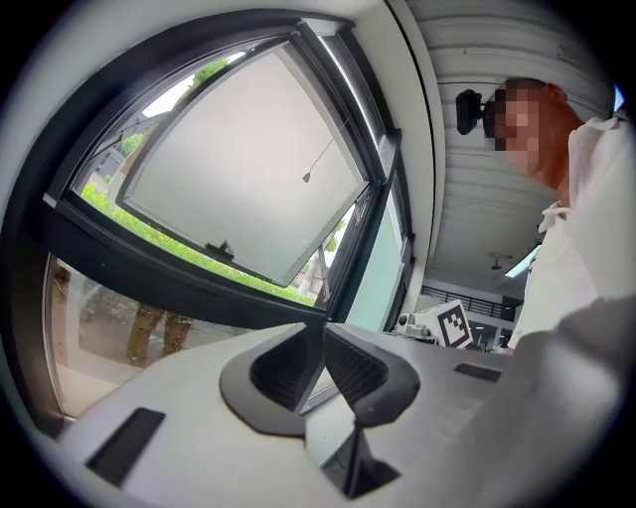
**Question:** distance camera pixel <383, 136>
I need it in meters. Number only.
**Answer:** 1.004

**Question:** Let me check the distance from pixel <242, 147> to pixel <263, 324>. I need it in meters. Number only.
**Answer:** 0.578

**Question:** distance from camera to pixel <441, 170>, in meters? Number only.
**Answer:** 1.153

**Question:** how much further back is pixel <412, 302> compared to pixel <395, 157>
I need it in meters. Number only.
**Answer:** 1.725

